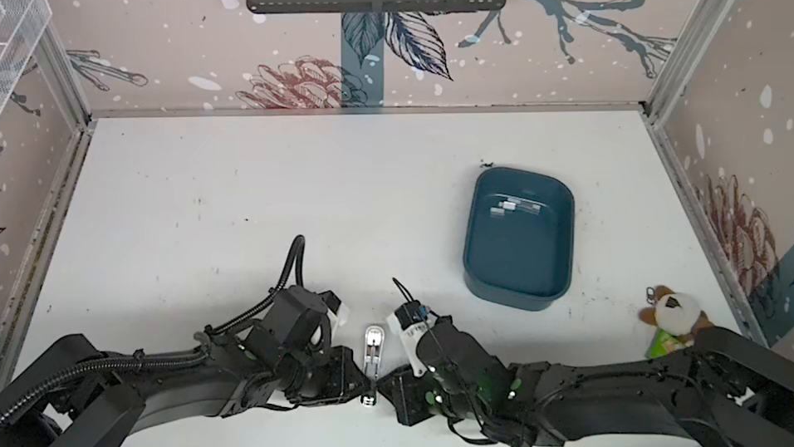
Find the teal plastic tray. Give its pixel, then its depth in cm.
(519, 224), 106.0 cm
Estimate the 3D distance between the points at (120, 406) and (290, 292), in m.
0.30
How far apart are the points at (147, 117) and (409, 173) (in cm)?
55.6
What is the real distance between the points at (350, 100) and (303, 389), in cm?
66.0
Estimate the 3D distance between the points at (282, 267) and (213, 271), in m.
0.31
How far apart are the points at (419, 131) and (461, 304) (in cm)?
39.3
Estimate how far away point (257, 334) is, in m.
0.72
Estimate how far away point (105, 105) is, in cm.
126.3
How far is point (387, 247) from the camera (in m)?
1.03
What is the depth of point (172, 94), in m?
1.25
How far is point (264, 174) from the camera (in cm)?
113.0
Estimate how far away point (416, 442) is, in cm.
83.3
